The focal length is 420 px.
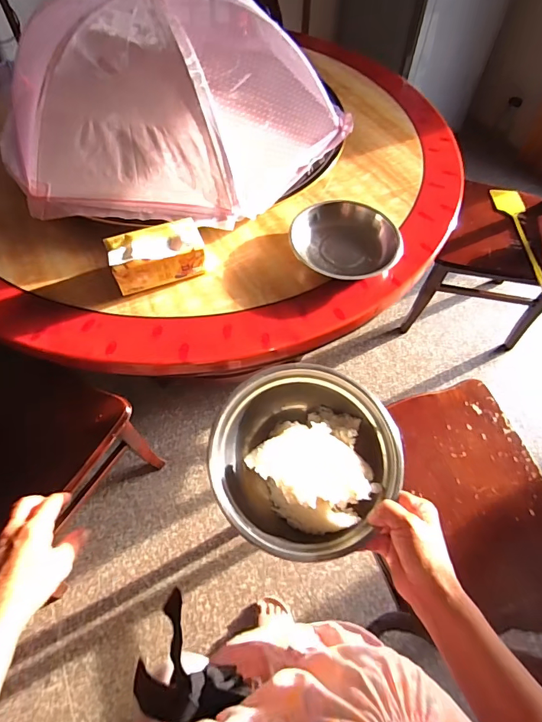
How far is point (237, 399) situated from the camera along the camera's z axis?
0.489 m

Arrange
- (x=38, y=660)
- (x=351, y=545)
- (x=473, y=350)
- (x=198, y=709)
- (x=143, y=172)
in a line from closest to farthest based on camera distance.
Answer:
(x=198, y=709) → (x=351, y=545) → (x=143, y=172) → (x=38, y=660) → (x=473, y=350)

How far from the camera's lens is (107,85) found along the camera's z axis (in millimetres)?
712

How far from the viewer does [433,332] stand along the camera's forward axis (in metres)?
1.624

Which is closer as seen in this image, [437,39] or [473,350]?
[473,350]

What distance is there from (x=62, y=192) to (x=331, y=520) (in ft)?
2.460

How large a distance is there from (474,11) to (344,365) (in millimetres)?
1679

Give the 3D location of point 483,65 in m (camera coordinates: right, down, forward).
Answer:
(1.016, -1.422, 1.875)

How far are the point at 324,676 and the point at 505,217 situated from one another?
1458 mm

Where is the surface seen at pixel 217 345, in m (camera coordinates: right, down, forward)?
(-0.087, -0.029, 0.696)

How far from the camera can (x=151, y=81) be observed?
70.2 cm

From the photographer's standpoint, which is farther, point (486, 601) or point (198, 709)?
point (486, 601)

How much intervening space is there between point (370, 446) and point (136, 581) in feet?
3.270

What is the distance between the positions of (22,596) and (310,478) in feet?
0.914

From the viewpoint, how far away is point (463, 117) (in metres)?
2.064

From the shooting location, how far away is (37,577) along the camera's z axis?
1.350 feet

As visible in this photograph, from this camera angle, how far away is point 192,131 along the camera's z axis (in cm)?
71.8

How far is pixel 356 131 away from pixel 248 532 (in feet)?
3.166

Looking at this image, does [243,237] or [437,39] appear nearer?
[243,237]

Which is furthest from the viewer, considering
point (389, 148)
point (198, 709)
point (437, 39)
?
point (437, 39)

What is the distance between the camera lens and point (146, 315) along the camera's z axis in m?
0.725

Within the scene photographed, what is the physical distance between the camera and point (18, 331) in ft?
2.296

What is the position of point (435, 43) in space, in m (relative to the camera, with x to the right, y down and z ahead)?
(0.765, -1.483, 1.820)
